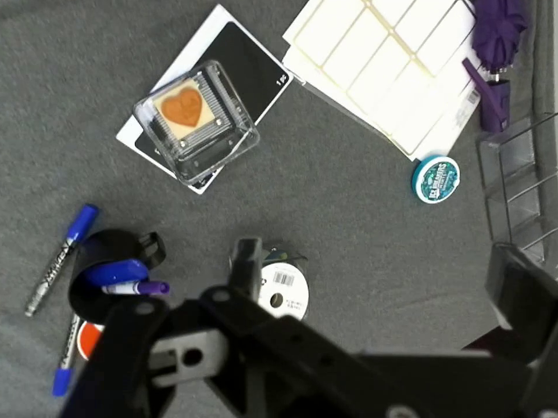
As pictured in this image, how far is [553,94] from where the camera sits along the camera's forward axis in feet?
2.318

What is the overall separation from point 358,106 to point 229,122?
0.197 metres

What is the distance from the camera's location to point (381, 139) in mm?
636

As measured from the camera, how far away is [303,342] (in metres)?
0.090

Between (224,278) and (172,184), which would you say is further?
(224,278)

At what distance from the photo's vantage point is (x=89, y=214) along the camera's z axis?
52.8 centimetres

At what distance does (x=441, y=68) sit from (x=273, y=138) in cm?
27.8

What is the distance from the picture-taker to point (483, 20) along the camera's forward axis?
0.592 metres

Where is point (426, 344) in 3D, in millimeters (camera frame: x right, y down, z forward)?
(293, 270, 833)

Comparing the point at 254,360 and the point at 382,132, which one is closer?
the point at 254,360

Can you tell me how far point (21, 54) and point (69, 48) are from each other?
4.7cm

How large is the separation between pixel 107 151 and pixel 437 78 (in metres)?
0.473

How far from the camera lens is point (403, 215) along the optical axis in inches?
27.56

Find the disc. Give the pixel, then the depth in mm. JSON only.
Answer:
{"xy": [290, 281], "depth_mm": 565}

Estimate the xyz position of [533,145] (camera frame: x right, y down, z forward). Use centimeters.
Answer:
(43.5, -10.9, 70.9)

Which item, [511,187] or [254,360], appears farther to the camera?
[511,187]

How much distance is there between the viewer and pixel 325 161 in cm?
61.7

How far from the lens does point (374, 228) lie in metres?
0.689
